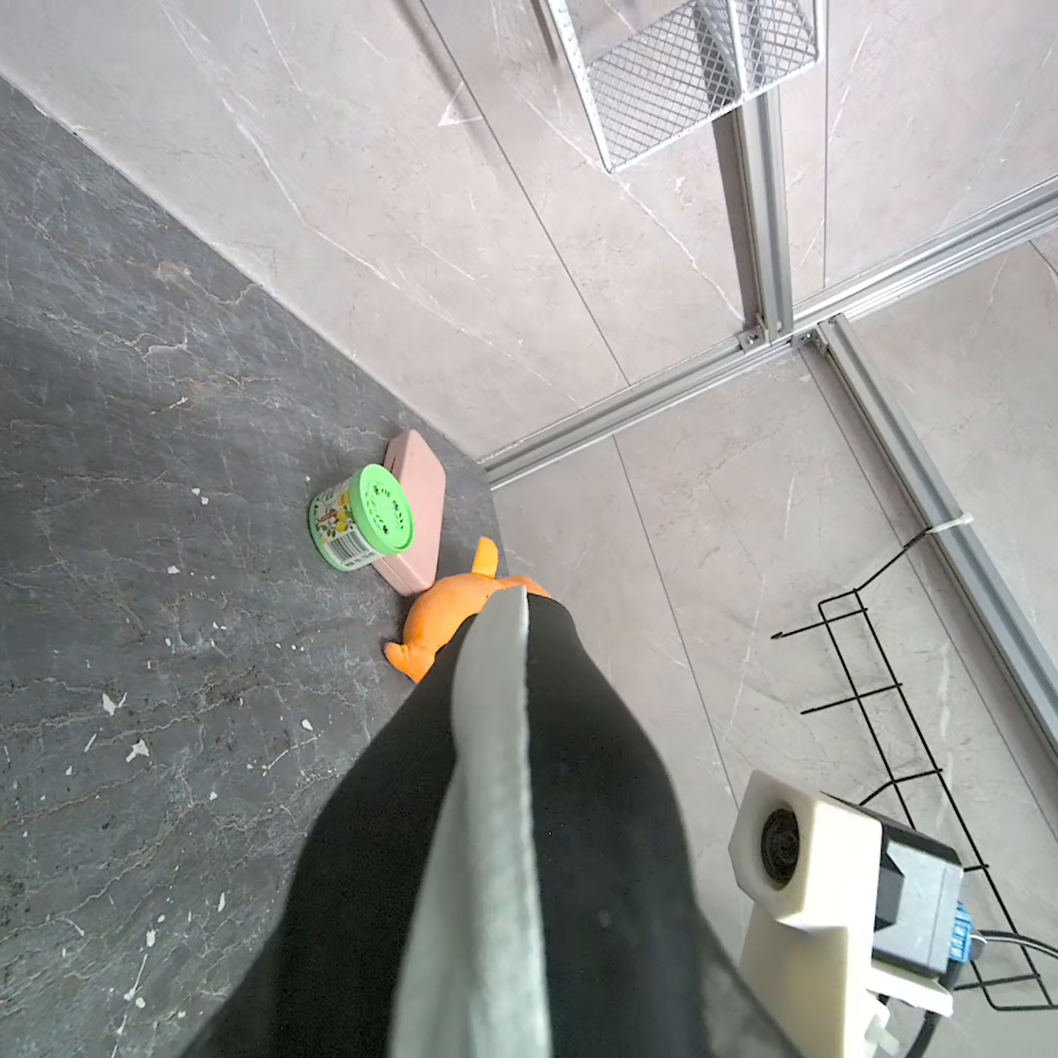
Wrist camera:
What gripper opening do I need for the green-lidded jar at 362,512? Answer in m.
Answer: 0.080 m.
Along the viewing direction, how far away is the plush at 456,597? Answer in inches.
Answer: 20.6 in.
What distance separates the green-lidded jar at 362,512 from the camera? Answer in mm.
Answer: 429 mm.
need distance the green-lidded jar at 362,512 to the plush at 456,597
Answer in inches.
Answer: 5.2 in.
